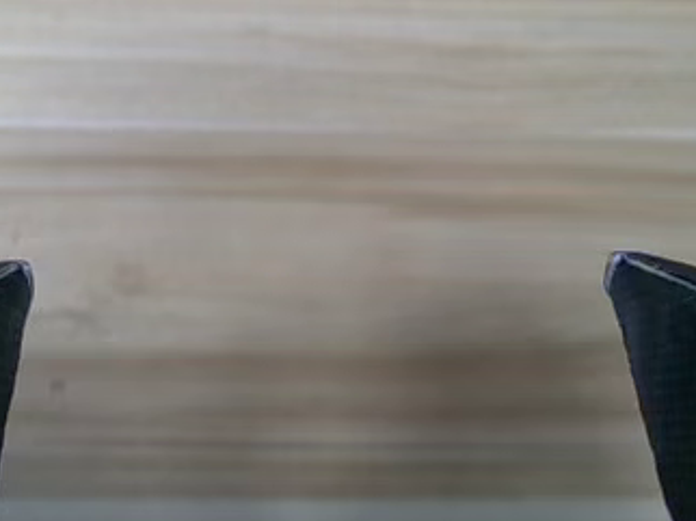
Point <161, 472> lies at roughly 198 millimeters from the camera.
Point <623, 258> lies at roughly 102 millimeters from the camera.
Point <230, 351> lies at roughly 223 millimeters from the camera.
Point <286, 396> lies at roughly 216 millimeters from the camera.
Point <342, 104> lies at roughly 292 millimeters from the camera.
